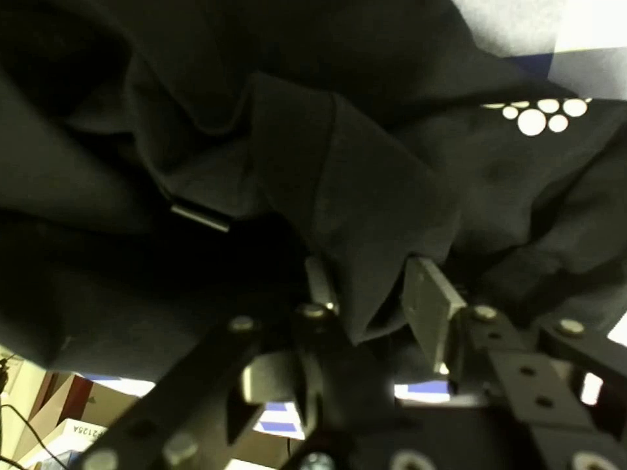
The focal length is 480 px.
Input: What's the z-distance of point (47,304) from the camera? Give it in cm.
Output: Approximately 16.4 cm.
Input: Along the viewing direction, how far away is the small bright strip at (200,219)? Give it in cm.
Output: Close to 16.0 cm.
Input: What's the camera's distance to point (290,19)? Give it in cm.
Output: Roughly 14.7 cm from the viewpoint.
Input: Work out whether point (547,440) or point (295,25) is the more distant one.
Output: Point (295,25) is farther.
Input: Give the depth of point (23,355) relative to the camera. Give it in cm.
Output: 16.1 cm or so.
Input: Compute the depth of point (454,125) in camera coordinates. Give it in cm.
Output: The depth is 17.2 cm.
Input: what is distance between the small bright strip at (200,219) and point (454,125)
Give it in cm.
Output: Looks like 9.4 cm.
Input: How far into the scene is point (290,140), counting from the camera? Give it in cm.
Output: Around 13.7 cm.
